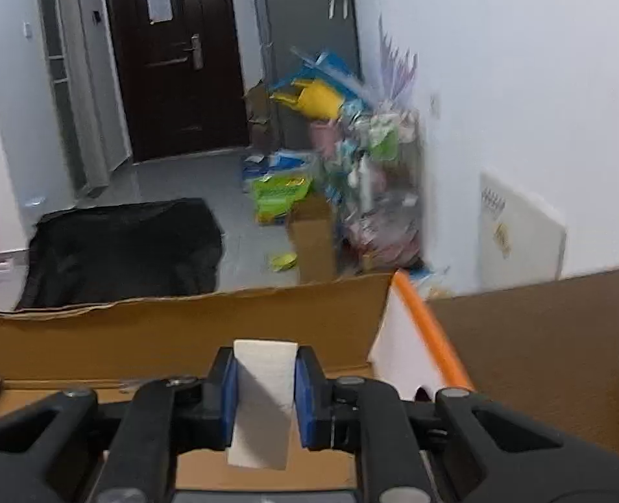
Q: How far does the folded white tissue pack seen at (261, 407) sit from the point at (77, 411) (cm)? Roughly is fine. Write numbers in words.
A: Five centimetres.
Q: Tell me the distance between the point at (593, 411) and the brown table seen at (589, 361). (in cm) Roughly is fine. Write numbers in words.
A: Five centimetres.
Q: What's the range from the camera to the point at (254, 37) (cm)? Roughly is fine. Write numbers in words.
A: Four hundred four centimetres.
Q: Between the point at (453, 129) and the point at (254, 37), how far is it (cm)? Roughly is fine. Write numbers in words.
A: Three hundred nineteen centimetres.
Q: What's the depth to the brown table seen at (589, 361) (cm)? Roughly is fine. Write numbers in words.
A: Twenty-nine centimetres.
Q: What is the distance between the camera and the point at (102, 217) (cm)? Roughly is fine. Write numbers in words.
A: One hundred four centimetres.
